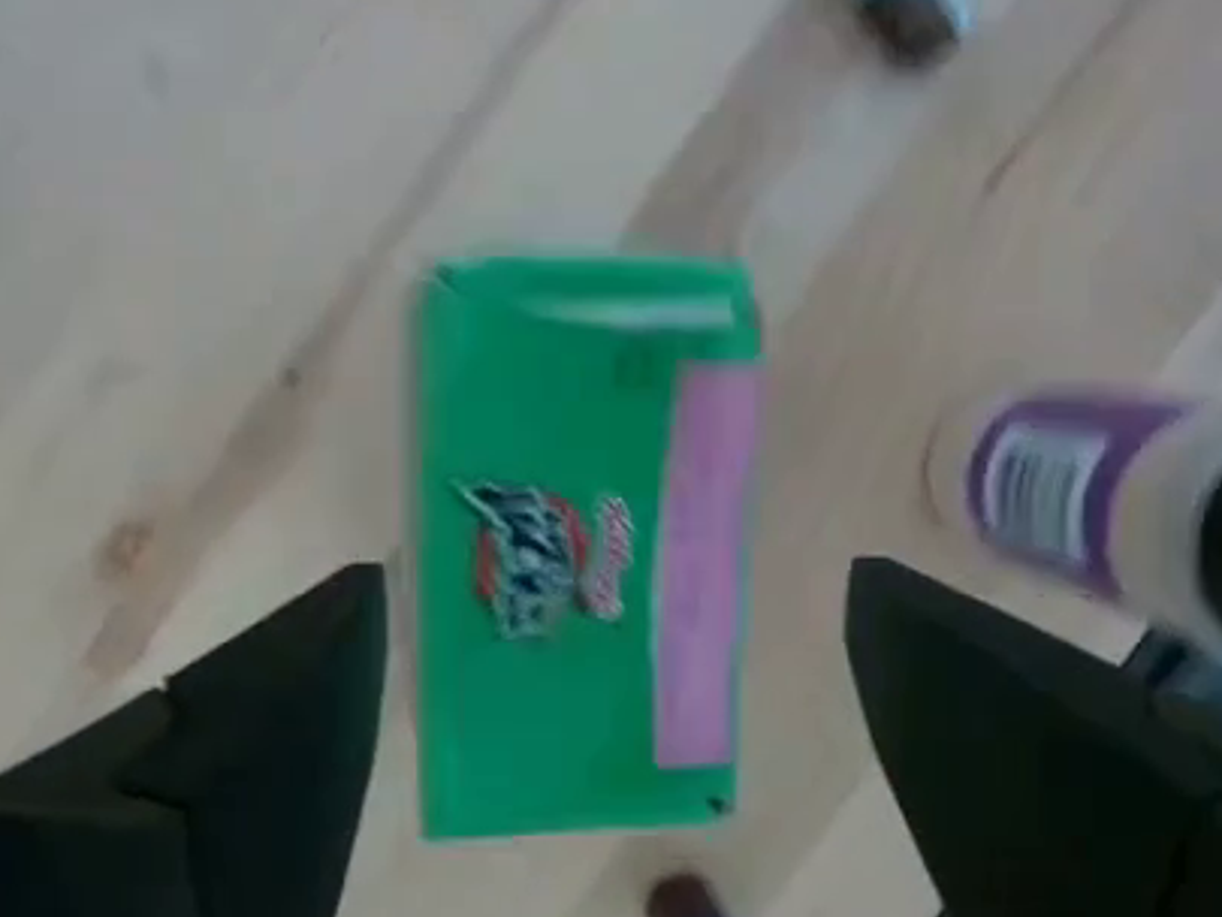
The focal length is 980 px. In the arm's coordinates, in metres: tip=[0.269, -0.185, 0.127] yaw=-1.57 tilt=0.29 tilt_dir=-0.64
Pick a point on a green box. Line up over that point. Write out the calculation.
Green box: at (586, 535)
Going straight down, the gripper lands at: (582, 560)
Gap right in the image: about 0.000 m
Gap up in the image: about 0.003 m
Image right, in the arm's axes = (cos(yaw), sin(yaw)) = (cos(-1.57), sin(-1.57)) = (0.001, -1.000)
Image up, in the arm's axes = (-sin(yaw), cos(yaw)) = (1.000, 0.001)
Move = gap right * image right + gap up * image up = 0.000 * (0.001, -1.000) + 0.003 * (1.000, 0.001) = (0.003, 0.000) m
New position = tip + move = (0.269, -0.185) + (0.003, 0.000) = (0.272, -0.185) m
Length of the move = sqrt(0.003^2 + 0.000^2) = 0.003 m
Lined up before the move (within 0.02 m)? 0.003 < 0.02, so yes
